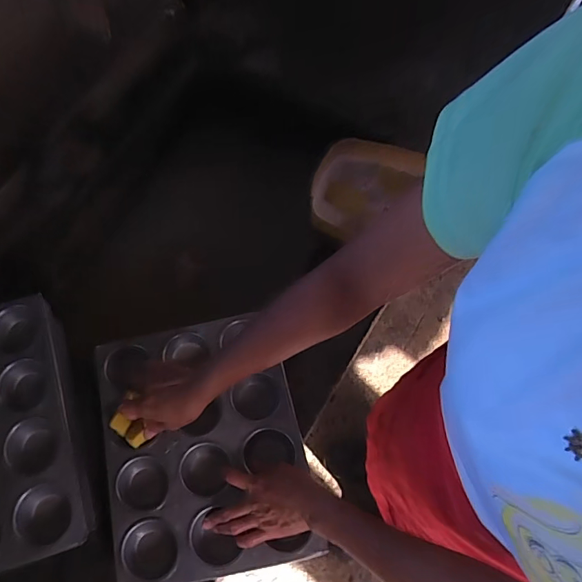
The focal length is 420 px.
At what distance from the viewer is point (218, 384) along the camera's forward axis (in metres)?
0.47

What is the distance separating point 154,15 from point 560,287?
3.386ft

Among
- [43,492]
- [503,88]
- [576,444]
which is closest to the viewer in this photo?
[576,444]

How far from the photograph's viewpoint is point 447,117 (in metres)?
0.32

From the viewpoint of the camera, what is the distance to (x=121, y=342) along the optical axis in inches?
23.11

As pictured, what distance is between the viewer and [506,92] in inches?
10.69

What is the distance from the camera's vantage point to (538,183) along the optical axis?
0.23 meters

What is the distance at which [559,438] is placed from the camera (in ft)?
0.77

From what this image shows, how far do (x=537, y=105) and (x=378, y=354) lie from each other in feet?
4.02

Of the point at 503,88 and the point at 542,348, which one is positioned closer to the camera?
the point at 542,348

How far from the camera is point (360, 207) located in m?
0.71

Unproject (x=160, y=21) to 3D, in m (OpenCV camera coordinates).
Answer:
(-0.285, -0.543, 0.964)

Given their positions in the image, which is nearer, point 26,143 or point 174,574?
point 174,574

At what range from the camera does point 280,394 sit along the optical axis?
572mm

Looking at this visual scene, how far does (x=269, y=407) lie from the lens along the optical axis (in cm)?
56.6

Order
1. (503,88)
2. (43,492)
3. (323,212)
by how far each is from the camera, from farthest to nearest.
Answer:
(323,212) > (43,492) > (503,88)

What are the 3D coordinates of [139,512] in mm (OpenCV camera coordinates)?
(-194, 282, 478)

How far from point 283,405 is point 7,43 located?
69.6 cm

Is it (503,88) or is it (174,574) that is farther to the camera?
(174,574)

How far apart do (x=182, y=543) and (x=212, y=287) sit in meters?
0.46

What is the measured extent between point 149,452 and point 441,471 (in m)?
0.35

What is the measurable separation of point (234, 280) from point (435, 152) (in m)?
0.55

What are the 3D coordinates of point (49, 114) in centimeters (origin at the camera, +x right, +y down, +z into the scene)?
(-44.1, -30.9, 77.8)
